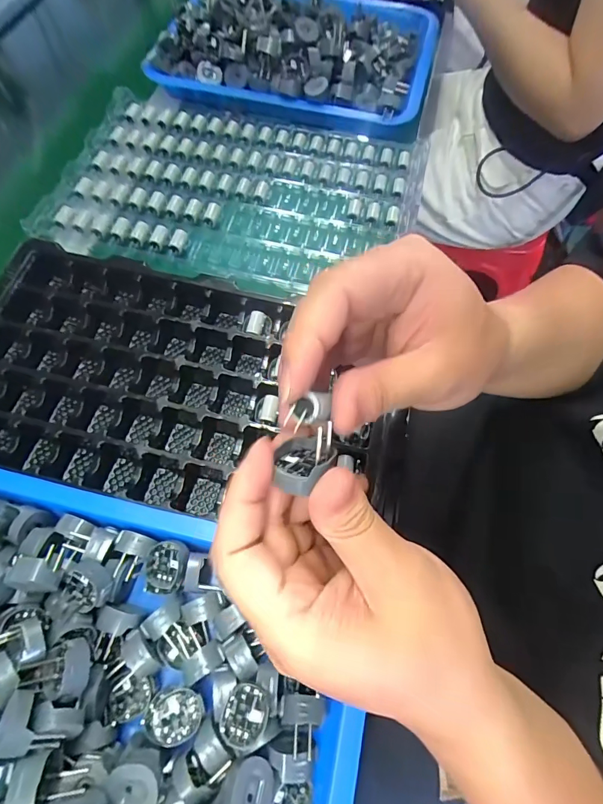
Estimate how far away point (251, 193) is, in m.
0.395
